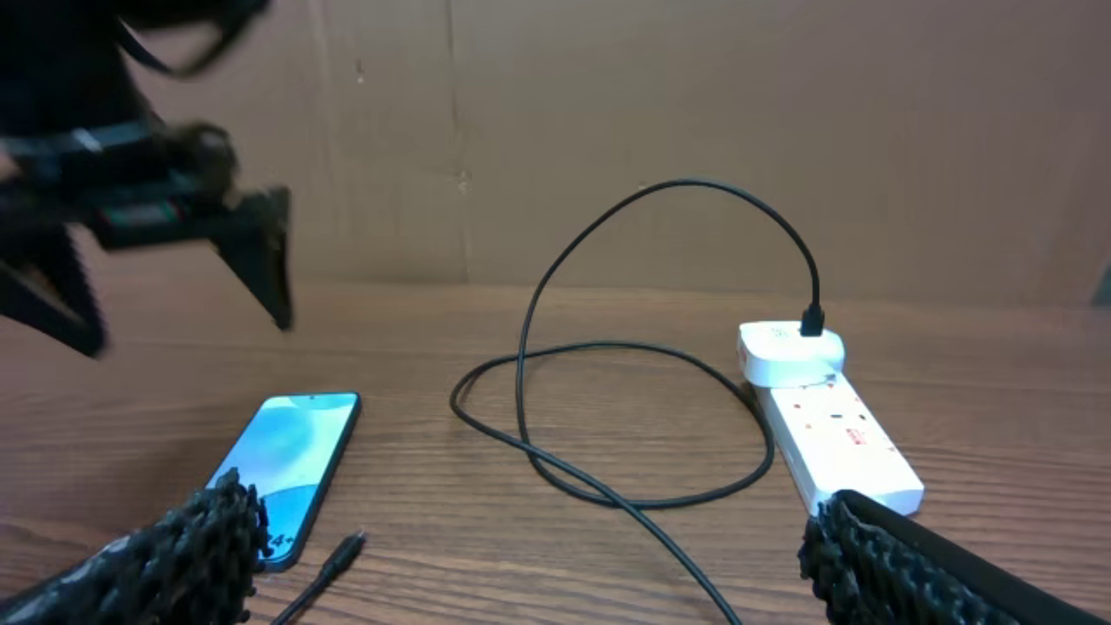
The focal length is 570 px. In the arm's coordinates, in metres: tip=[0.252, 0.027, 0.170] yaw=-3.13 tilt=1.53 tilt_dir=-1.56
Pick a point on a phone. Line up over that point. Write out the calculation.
Phone: pixel (290, 443)
Where the gripper would land: below the picture
Gap right in the picture ≈ -0.178 m
Gap up in the picture ≈ 0.229 m
Picture right, in the arm's axes = (cos(yaw), sin(yaw)) = (cos(-3.13), sin(-3.13)) = (-1.000, -0.012)
Picture up, in the arm's axes = (-sin(yaw), cos(yaw)) = (0.012, -1.000)
Move = gap right · picture right + gap up · picture up = -0.178 · (-1.000, -0.012) + 0.229 · (0.012, -1.000) = (0.181, -0.227) m
Goal = tip + move = (0.252, 0.027) + (0.181, -0.227) = (0.433, -0.200) m
Distance to move = √(0.181² + (-0.227)²) = 0.290 m
Lined up before the move (within 0.02 m)? 0.290 ≥ 0.02, so no
